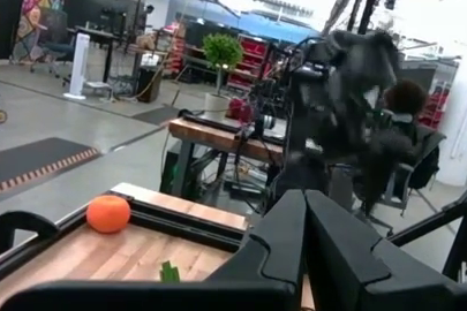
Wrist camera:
Grasp planning: width of the orange? Use a full sentence.
Answer:
Width-wise, the orange comes in at 3.0 inches.
